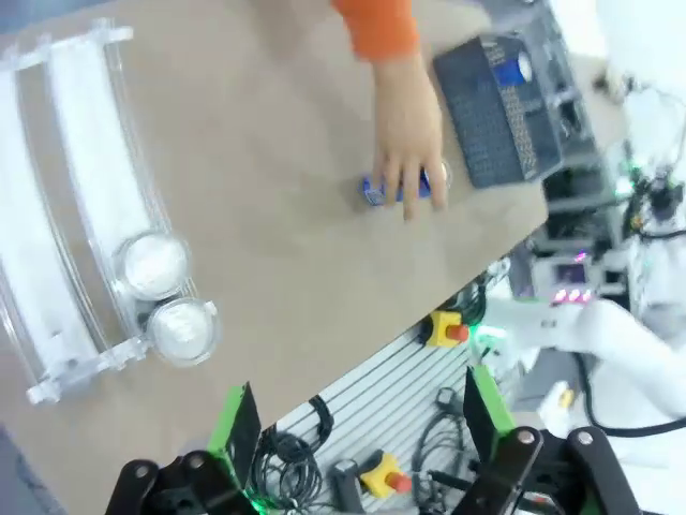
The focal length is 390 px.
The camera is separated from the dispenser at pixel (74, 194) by 13.6 in.
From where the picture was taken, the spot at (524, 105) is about 29.8 in away.
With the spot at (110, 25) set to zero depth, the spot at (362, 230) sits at 8.9 in.
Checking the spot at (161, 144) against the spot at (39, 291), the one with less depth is the spot at (39, 291).
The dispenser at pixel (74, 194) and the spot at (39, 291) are 4.3 in apart.
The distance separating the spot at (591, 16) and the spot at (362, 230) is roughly 116.0 in.
